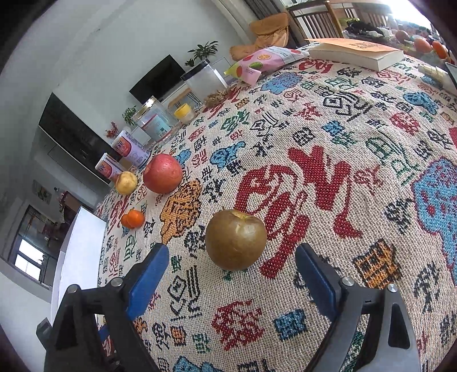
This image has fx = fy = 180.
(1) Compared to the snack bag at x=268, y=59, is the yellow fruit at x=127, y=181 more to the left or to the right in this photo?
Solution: left
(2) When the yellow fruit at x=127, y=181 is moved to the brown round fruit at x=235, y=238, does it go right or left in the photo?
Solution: right
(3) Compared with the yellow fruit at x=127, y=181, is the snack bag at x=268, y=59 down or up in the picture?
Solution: up
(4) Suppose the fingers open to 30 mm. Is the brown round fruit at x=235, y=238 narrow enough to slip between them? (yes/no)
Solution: no
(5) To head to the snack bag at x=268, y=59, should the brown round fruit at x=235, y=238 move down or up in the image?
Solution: up
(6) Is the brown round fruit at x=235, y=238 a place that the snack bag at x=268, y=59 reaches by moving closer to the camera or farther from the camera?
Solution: closer
